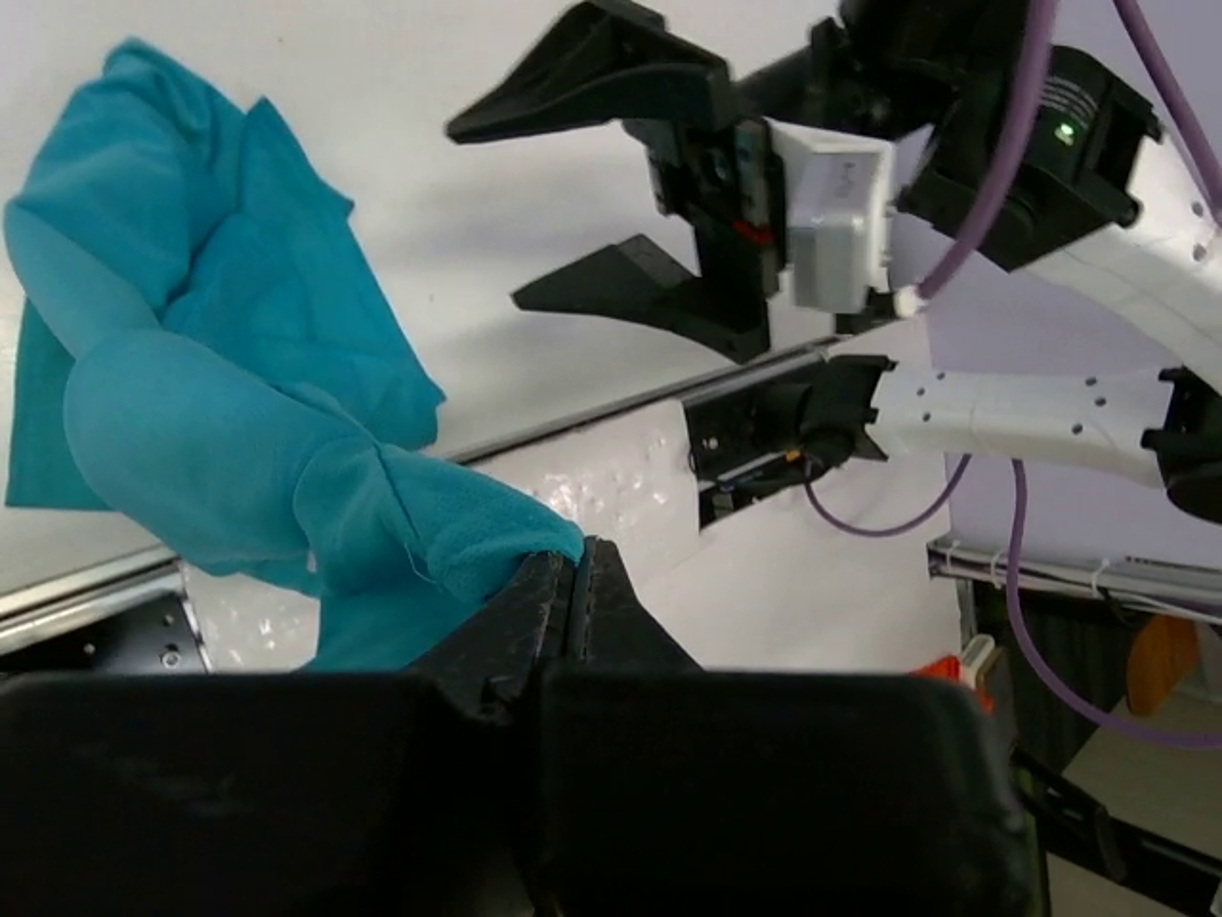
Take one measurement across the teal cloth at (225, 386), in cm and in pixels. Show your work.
True size ≈ 22.4 cm
Edges: (53, 507), (375, 283)
Size in the image = √((375 - 53)² + (507 - 283)²) = 392 px
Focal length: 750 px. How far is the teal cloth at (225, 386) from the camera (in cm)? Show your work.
Distance from the camera = focal length × true size / size in the image = 750 × 22.4 / 392 = 42.9 cm
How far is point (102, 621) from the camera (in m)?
0.418
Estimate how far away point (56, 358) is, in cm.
40.0
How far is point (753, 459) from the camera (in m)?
0.718
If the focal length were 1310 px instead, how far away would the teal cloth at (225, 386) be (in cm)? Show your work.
Distance from the camera = focal length × true size / size in the image = 1310 × 22.4 / 392 = 74.9 cm
